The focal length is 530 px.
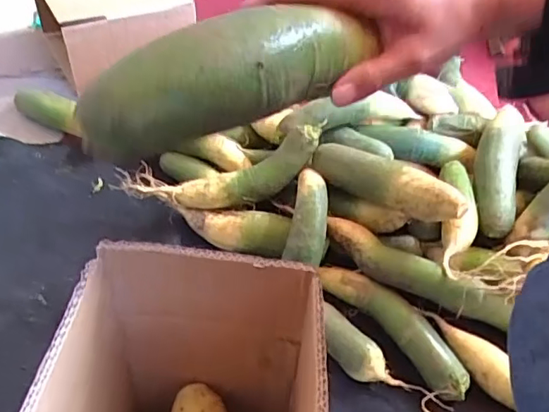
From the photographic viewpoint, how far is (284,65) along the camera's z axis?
29.1 cm

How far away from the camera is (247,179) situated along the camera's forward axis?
76.5 centimetres

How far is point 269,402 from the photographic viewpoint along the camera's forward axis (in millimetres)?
454

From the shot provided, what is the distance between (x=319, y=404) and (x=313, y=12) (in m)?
0.220

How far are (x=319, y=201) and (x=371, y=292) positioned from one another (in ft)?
0.461

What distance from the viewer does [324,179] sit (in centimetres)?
77.4

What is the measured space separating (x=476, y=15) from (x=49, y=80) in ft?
3.143

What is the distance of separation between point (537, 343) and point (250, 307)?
180 millimetres

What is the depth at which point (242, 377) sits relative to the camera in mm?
427

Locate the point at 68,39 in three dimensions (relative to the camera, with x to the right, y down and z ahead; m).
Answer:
(-0.369, -0.300, 0.975)

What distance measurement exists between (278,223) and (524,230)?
0.339 m

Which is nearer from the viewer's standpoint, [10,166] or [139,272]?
[139,272]

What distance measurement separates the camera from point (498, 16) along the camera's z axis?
0.340 meters

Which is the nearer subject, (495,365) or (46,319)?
(495,365)

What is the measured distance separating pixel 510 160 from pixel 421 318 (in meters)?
0.281

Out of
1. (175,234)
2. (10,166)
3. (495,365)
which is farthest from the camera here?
(10,166)

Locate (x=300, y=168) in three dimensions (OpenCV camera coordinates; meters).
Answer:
(0.039, -0.055, 0.788)

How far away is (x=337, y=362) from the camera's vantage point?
64.8cm

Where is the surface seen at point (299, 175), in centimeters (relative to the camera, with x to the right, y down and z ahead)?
(3.8, -4.5, 78.3)

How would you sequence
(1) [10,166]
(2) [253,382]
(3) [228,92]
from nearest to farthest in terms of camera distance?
(3) [228,92]
(2) [253,382]
(1) [10,166]

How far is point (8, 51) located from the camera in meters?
1.178

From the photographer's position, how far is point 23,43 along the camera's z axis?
1.219 metres

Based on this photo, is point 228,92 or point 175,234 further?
point 175,234
